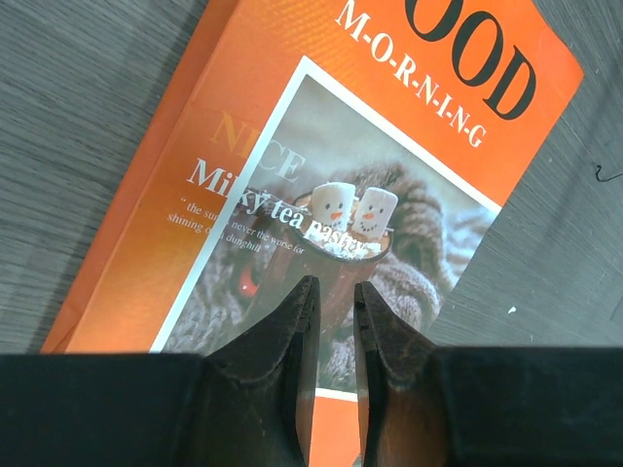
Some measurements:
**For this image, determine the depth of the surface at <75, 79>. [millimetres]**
The surface at <75, 79> sits about 147 mm away.

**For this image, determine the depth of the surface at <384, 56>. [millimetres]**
The surface at <384, 56> sits about 167 mm away.

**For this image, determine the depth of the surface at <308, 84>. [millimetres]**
The surface at <308, 84> sits about 155 mm away.

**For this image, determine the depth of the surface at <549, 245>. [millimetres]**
The surface at <549, 245> sits about 344 mm away.

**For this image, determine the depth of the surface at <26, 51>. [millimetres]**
The surface at <26, 51> sits about 139 mm away.

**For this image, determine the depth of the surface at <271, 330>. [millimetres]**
The surface at <271, 330> sits about 95 mm away.

